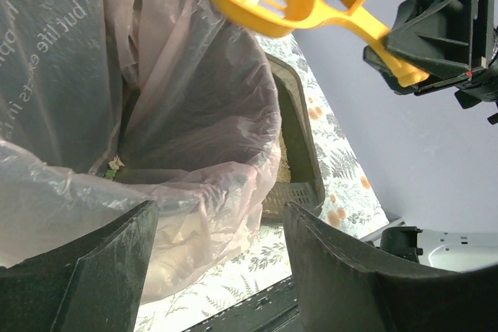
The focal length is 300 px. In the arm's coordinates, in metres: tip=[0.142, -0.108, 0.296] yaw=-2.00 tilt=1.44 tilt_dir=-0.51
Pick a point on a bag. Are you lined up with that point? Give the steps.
Bag: pixel (32, 59)
Spot straight below the gripper: (193, 225)
Gap right in the image ≈ -0.124 m
Gap up in the image ≈ 0.148 m
Image right, in the arm's axes = (cos(yaw), sin(yaw)) = (cos(-2.00), sin(-2.00)) = (-0.416, -0.909)
Image up, in the arm's axes = (-sin(yaw), cos(yaw)) = (0.909, -0.416)
Move = gap right * image right + gap up * image up = -0.124 * (-0.416, -0.909) + 0.148 * (0.909, -0.416) = (0.186, 0.051) m
New position = tip + move = (0.142, -0.108) + (0.186, 0.051) = (0.328, -0.057) m
Length of the move = sqrt(0.186^2 + 0.051^2) = 0.193 m
Lined up (within 0.02 m)? 0.193 >= 0.02, so no
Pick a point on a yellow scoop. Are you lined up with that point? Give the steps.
Yellow scoop: pixel (273, 17)
Spot straight below the gripper: (193, 225)
Gap right in the image ≈ 0.017 m
Gap up in the image ≈ 0.126 m
Image right, in the arm's axes = (cos(yaw), sin(yaw)) = (cos(-2.00), sin(-2.00)) = (-0.416, -0.909)
Image up, in the arm's axes = (-sin(yaw), cos(yaw)) = (0.909, -0.416)
Move = gap right * image right + gap up * image up = 0.017 * (-0.416, -0.909) + 0.126 * (0.909, -0.416) = (0.107, -0.068) m
New position = tip + move = (0.142, -0.108) + (0.107, -0.068) = (0.249, -0.176) m
Length of the move = sqrt(0.107^2 + (-0.068)^2) = 0.127 m
Lined up (within 0.02 m)? 0.127 >= 0.02, so no
